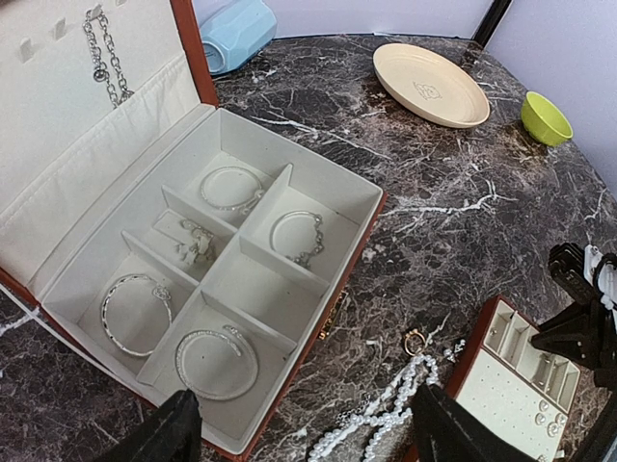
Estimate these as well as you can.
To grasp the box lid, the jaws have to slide left.
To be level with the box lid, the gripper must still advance 126 millimetres.
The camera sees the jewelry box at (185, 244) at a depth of 266 millimetres.
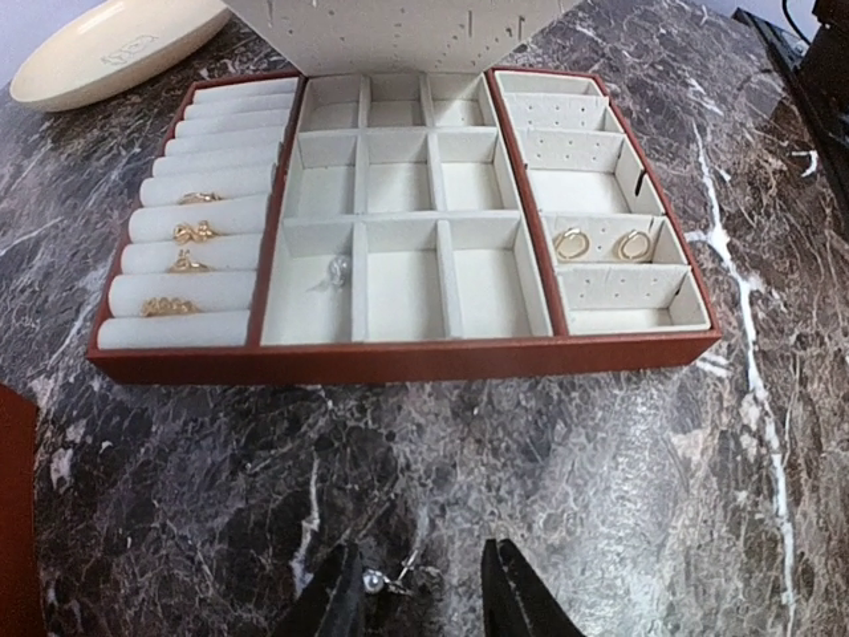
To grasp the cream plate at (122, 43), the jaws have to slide left.
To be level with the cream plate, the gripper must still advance 279 millimetres.
